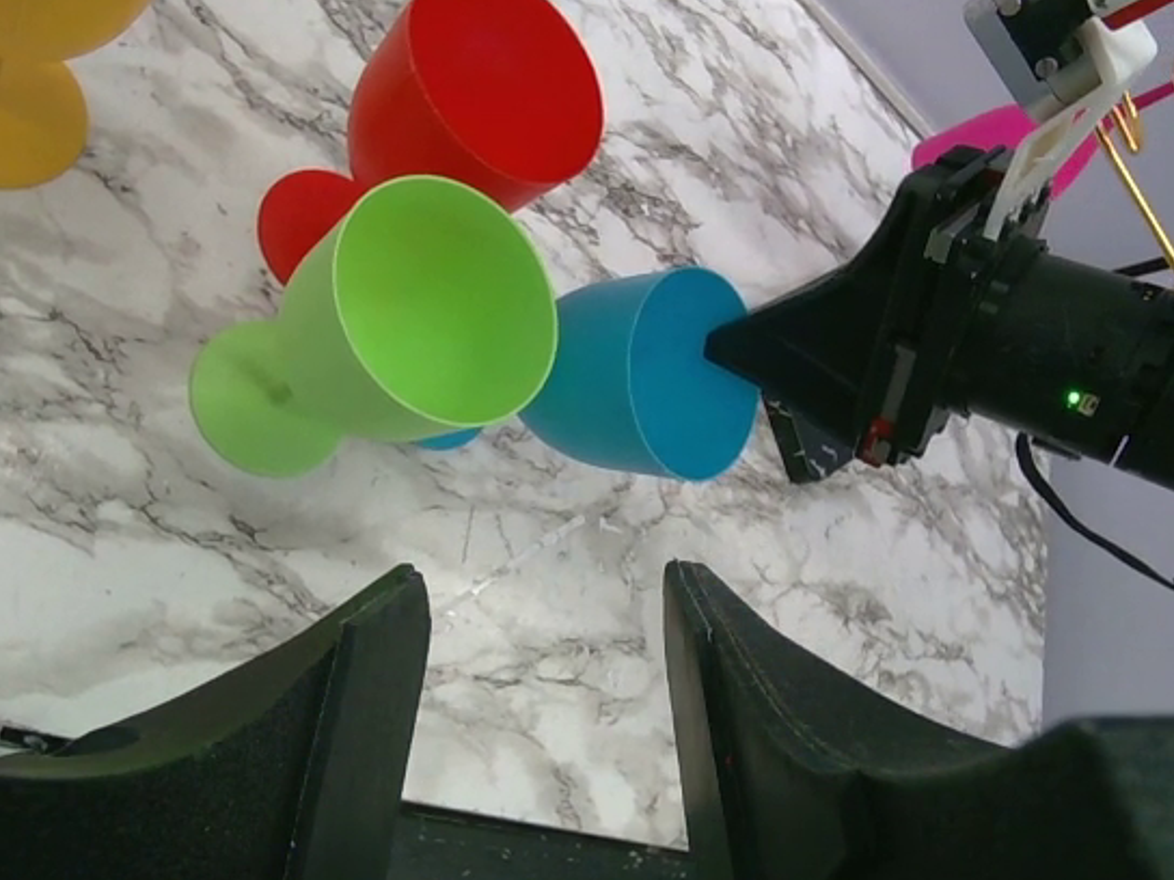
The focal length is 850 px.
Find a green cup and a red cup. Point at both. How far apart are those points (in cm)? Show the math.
Green cup: at (413, 333), depth ≈ 33.7 cm
Red cup: at (480, 95), depth ≈ 34.2 cm
Offset across the image ≈ 10.1 cm
Depth offset = 34.2 - 33.7 = 0.5 cm
Distance = sqrt(offset across the image^2 + depth offset^2) = sqrt(10.1^2 + 0.5^2) = 10.1 cm
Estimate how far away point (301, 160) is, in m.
0.424
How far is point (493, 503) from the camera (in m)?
0.471
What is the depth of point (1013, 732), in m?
0.825
